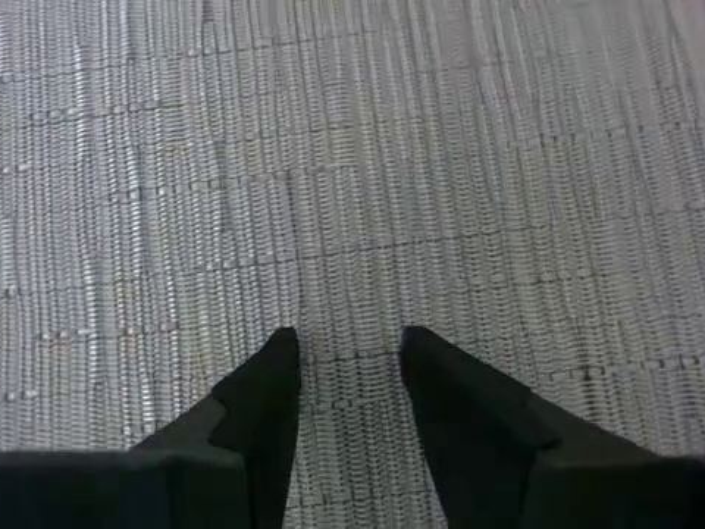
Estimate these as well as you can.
Report the depth value at the surface at (x=71, y=80). Answer in inches.

4.5 in

Guess how far the surface at (x=59, y=382) is from the lens. Answer in inches.

4.2 in

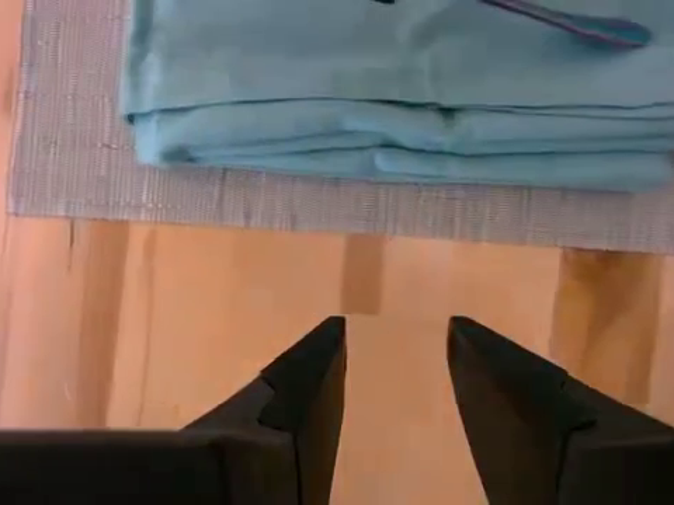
Report the depth value at the surface at (x=101, y=248). Answer in inches.

8.0 in

Guess how far the surface at (x=117, y=448) is from the lens. Answer in inches.

1.4 in

